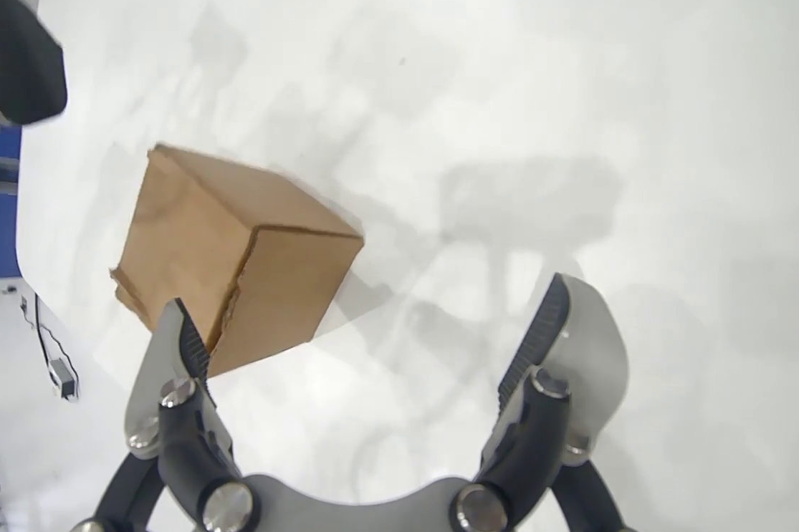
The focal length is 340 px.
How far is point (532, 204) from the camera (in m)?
0.15
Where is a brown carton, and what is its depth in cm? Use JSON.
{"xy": [256, 258], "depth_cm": 13.4}
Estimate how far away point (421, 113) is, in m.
0.17
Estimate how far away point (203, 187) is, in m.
0.14
